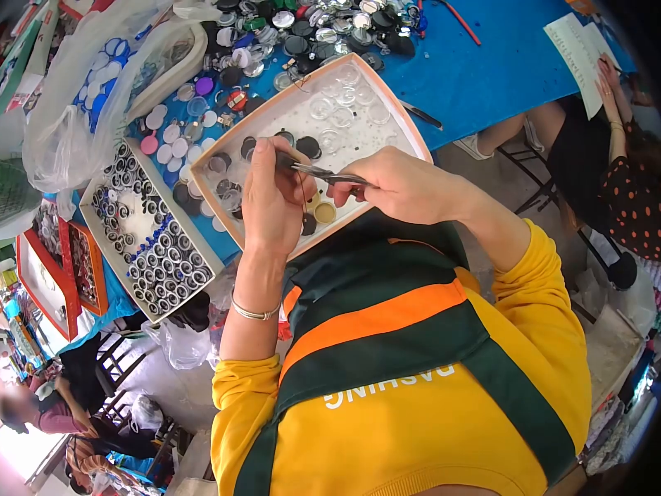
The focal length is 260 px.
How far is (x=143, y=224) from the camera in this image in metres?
0.350

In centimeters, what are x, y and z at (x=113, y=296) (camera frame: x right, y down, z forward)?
(-47.0, 10.6, 39.7)

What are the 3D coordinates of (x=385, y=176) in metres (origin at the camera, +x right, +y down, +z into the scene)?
(0.046, -0.058, 0.199)

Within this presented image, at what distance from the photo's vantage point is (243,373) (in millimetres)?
270

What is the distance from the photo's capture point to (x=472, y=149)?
801 mm

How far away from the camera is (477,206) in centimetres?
20.5

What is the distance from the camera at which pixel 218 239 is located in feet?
1.209

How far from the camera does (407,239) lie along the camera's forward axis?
0.425 metres

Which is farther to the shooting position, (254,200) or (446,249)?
(446,249)

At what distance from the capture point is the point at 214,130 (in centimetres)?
32.2

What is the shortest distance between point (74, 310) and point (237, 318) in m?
0.440

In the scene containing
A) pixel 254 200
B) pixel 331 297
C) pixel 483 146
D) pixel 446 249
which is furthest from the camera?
pixel 483 146

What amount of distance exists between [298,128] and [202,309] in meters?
0.486

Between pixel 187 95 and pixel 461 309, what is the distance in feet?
1.523

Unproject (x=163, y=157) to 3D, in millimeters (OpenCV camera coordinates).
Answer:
(-256, -147, 318)

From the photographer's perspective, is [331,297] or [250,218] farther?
[331,297]

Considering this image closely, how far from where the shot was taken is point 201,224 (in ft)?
1.175

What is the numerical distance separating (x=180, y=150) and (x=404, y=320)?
382mm

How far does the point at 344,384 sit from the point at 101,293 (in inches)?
20.87

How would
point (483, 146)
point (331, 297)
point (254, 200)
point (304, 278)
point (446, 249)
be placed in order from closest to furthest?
point (254, 200)
point (331, 297)
point (446, 249)
point (304, 278)
point (483, 146)

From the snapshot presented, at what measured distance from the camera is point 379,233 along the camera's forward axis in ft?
1.451

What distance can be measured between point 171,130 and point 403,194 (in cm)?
35.4
